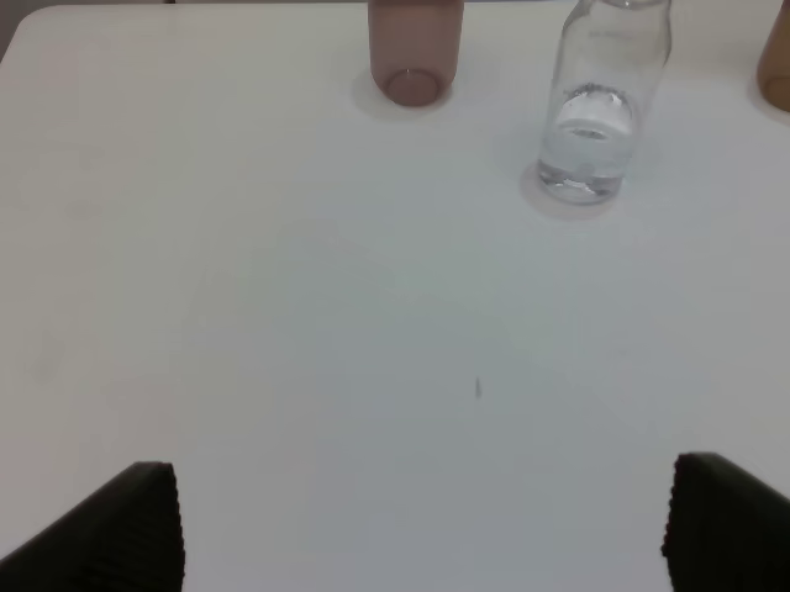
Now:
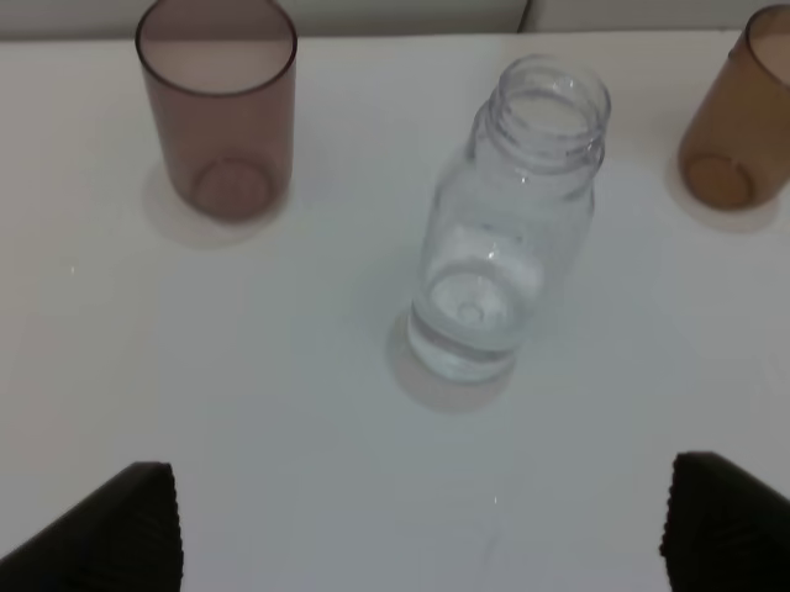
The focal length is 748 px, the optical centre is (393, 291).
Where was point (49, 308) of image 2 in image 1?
[294, 151]
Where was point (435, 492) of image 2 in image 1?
[550, 261]
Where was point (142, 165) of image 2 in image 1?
[351, 76]
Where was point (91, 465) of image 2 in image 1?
[322, 231]
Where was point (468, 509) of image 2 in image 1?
[573, 272]
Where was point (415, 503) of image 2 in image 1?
[535, 266]
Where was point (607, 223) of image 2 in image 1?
[692, 117]
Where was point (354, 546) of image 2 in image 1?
[493, 285]
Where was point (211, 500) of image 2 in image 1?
[398, 254]
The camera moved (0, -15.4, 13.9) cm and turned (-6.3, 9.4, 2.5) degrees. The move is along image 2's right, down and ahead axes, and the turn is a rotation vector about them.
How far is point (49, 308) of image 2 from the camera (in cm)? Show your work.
Same point in image 1: (294, 151)
Lens distortion: small
With the camera's turn undone = (294, 151) rotated by (6.3, -9.4, -2.5) degrees = (152, 64)
Shift in y = 64 - 308 = -244 px
Pixels from centre = 64 - 291 = -227 px
Depth = (focal length * move down - pixels from centre * move ahead) / shift = (748 * (-15.4) - (-227) * 13.9) / (-244) = (-11519.2 - (-3155.3)) / (-244) = -8363.9 / (-244) = 34.3 cm
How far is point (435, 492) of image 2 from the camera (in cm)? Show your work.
Same point in image 1: (550, 261)
Lens distortion: small
With the camera's turn undone = (550, 261) rotated by (6.3, -9.4, -2.5) degrees = (423, 175)
Shift in y = 175 - 492 = -317 px
Pixels from centre = 175 - 291 = -116 px
Depth = (focal length * move down - pixels from centre * move ahead) / shift = (748 * (-15.4) - (-116) * 13.9) / (-317) = (-11519.2 - (-1612.4)) / (-317) = -9906.8 / (-317) = 31.3 cm
